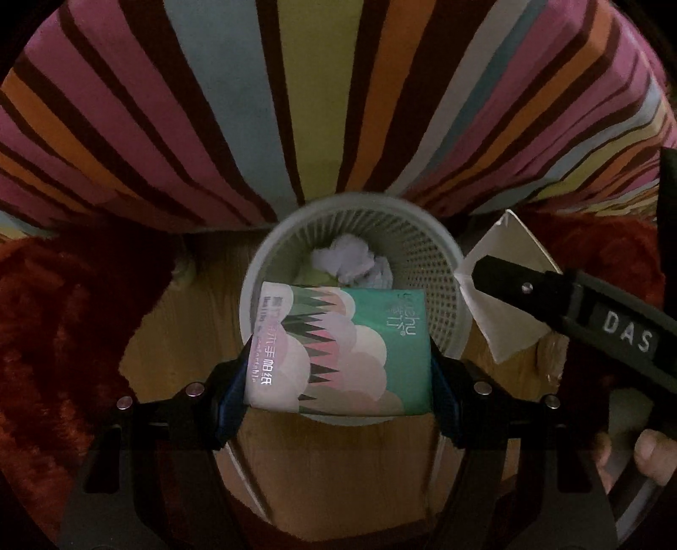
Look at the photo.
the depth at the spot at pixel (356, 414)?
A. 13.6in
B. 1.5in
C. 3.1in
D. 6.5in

C.

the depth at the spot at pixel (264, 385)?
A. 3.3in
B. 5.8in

A.

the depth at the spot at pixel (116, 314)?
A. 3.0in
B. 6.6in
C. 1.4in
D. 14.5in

B.

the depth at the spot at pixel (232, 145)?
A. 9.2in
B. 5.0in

B.

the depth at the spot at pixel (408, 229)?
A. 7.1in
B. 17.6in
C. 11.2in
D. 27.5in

C.

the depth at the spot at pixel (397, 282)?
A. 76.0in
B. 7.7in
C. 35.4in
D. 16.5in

D.

